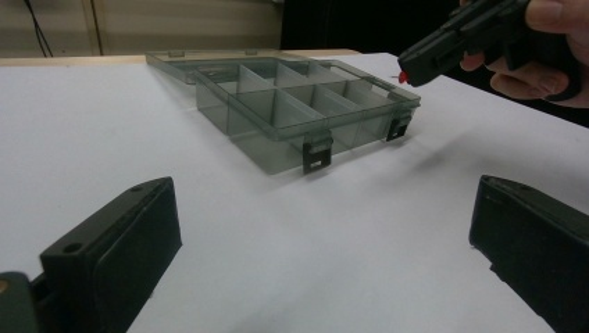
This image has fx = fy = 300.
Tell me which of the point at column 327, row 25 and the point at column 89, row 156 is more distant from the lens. point at column 327, row 25
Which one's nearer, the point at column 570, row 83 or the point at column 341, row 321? point at column 341, row 321
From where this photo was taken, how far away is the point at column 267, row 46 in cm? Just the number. 188
